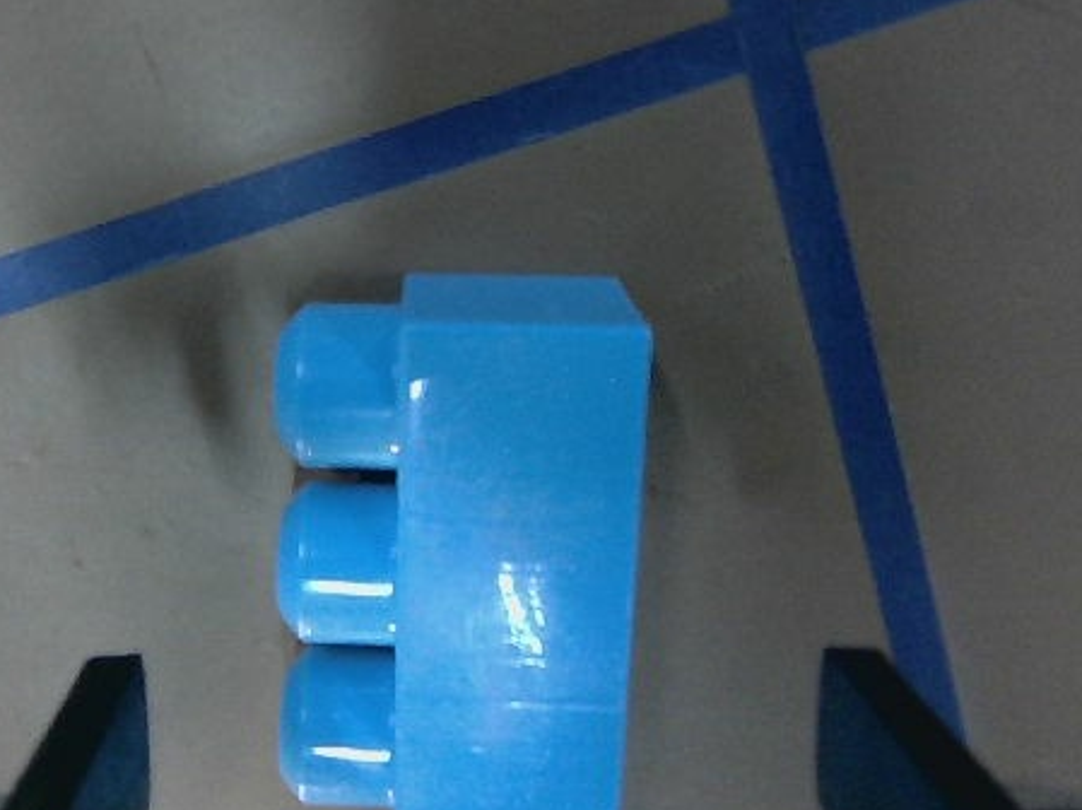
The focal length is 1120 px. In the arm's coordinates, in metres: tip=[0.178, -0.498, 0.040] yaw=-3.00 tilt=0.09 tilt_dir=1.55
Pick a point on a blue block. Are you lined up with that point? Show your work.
Blue block: at (456, 594)
Spot straight below the gripper: (481, 601)
Gap right in the image ≈ -0.004 m
Gap up in the image ≈ 0.002 m
Image right, in the arm's axes = (cos(yaw), sin(yaw)) = (cos(-3.00), sin(-3.00)) = (-0.990, -0.141)
Image up, in the arm's axes = (-sin(yaw), cos(yaw)) = (0.141, -0.990)
Move = gap right * image right + gap up * image up = -0.004 * (-0.990, -0.141) + 0.002 * (0.141, -0.990) = (0.004, -0.001) m
New position = tip + move = (0.178, -0.498) + (0.004, -0.001) = (0.182, -0.499) m
Length of the move = sqrt(0.004^2 + (-0.001)^2) = 0.004 m
Lined up (within 0.02 m)? 0.004 < 0.02, so yes
